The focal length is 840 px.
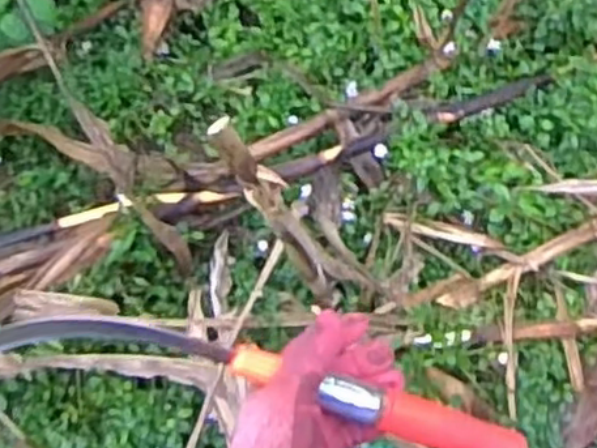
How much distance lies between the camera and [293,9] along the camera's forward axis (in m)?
1.53

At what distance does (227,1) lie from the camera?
1.58 meters

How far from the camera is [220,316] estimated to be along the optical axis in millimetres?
1244

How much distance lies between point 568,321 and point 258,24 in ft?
2.57

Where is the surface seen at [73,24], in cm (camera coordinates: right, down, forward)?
(-40.1, -36.6, 154.8)

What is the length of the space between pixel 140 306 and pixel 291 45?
55.0 cm

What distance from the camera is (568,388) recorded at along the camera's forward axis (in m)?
1.24

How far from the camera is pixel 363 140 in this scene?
141.3 cm

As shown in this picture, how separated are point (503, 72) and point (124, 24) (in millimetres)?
693

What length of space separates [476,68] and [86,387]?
816 millimetres

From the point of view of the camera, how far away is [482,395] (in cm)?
124.5

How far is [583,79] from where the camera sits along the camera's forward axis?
1352 millimetres

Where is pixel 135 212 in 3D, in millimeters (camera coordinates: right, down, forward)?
(-228, -20, 1237)

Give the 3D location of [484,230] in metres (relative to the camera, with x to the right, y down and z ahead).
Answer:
(0.304, 0.009, 1.342)

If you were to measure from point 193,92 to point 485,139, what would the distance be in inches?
20.86

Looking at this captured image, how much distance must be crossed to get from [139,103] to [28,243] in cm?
32.5

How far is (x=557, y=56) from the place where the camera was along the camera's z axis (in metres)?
1.42

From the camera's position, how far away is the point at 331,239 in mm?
1267
